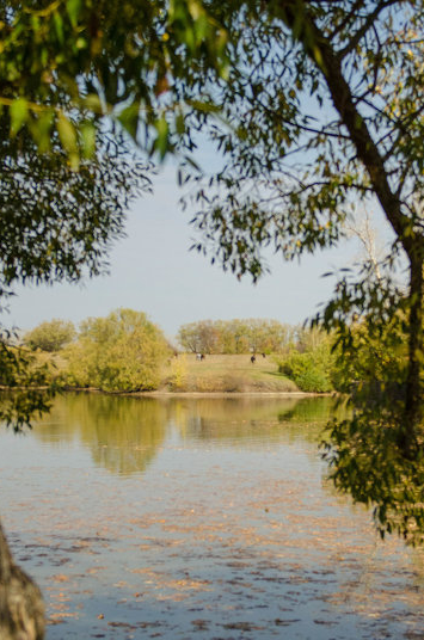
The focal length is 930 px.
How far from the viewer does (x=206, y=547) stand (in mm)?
14492

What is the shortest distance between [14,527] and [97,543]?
209 centimetres

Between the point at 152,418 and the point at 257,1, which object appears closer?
the point at 257,1

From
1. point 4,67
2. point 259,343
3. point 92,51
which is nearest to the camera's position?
point 92,51

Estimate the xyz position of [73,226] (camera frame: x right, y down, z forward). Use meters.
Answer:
(-1.35, -0.91, 9.20)

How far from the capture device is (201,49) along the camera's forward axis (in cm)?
432

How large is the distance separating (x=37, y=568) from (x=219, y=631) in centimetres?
394

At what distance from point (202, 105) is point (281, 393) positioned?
5402 cm

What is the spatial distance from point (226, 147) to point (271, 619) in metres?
5.75

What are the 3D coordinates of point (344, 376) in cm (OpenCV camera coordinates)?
(96, 41, 677)

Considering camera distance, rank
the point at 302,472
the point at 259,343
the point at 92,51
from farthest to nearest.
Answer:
the point at 259,343 → the point at 302,472 → the point at 92,51

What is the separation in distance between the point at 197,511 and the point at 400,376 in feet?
38.6

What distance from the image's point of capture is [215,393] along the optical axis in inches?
2206

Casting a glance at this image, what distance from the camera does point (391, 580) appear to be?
12.4m

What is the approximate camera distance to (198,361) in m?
64.2

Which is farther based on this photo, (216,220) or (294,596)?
(294,596)

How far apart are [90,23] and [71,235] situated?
588 centimetres

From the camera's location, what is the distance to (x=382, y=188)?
6233 mm

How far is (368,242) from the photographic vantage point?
102 ft

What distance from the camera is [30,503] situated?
59.7ft

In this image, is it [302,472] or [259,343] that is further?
[259,343]

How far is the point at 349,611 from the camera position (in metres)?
10.8

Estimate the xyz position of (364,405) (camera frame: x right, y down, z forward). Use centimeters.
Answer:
(105, 59, 640)
